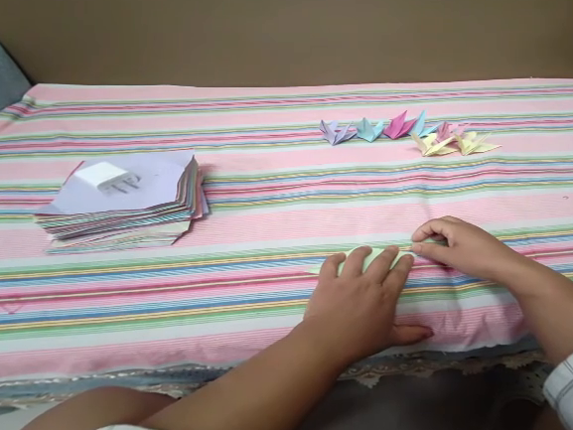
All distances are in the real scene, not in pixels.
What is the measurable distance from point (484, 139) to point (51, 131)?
0.801 m

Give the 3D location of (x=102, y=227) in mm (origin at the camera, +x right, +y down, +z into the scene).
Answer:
(-198, 12, 425)

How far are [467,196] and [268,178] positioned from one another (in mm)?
292

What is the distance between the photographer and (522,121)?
1.569 ft

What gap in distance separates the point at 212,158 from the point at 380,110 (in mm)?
303

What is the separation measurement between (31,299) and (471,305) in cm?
46.0

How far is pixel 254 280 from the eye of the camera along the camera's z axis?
15.26 inches

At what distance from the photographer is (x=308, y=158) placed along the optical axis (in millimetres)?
508

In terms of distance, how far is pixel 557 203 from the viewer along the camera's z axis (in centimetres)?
36.9

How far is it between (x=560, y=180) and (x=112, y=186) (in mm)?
615

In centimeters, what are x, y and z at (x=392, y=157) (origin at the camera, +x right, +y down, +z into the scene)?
(17.0, -12.3, 48.2)

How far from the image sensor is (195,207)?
0.436 meters

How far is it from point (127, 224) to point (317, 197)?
0.738 feet

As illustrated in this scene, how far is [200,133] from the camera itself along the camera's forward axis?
24.17 inches

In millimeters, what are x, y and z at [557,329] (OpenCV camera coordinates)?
(215, 122, 238)

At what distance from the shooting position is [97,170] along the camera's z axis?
1.423 ft

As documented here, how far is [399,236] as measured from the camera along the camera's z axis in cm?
39.5

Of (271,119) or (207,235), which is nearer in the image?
(207,235)

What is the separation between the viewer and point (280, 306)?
1.228ft
